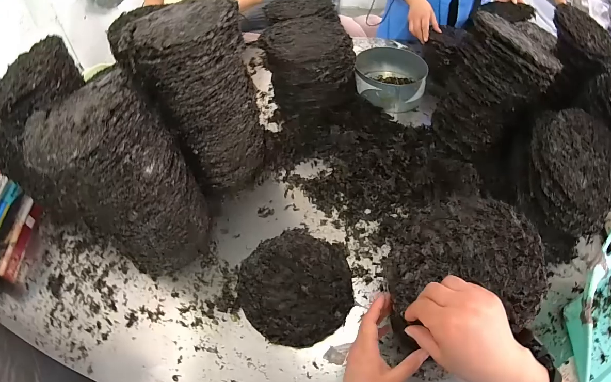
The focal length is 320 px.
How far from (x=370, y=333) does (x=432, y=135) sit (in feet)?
1.751

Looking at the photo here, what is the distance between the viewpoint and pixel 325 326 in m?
0.487

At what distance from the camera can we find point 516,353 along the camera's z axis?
0.213 metres

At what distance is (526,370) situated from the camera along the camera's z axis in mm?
204

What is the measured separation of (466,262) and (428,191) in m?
0.296

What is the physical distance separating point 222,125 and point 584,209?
0.645 m

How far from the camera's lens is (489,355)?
0.705 feet

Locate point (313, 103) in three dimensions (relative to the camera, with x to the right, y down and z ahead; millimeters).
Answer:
(18, -221, 784)

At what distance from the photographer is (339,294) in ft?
1.698

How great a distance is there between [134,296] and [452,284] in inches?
23.26

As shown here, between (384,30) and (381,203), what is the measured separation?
0.831 m

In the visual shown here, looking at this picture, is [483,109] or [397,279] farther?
[483,109]

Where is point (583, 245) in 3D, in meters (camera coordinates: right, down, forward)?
(0.640, 0.118, 0.520)

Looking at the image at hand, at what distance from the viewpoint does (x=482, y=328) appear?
226mm

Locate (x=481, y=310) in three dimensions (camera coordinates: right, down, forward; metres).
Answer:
(0.155, 0.105, 0.236)

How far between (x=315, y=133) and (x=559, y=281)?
0.638m

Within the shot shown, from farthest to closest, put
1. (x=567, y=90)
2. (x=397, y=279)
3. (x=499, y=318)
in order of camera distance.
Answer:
(x=567, y=90) > (x=397, y=279) > (x=499, y=318)

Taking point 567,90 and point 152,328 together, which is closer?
point 152,328

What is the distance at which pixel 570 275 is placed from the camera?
478mm

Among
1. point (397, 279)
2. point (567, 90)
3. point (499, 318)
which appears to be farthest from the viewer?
point (567, 90)

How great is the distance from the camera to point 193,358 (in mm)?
482

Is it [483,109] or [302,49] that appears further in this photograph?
[302,49]

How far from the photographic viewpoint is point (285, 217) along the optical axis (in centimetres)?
64.3
